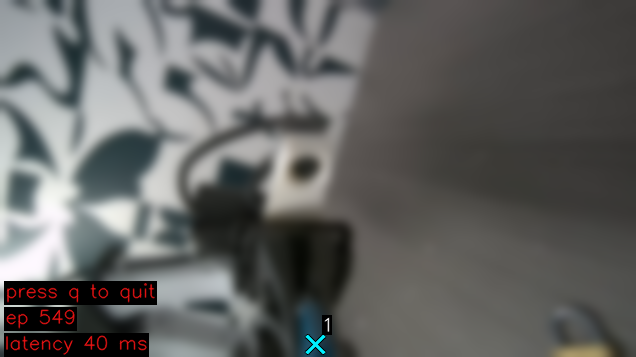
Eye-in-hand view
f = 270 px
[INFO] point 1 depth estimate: 12 centimetres.
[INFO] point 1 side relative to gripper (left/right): Right.
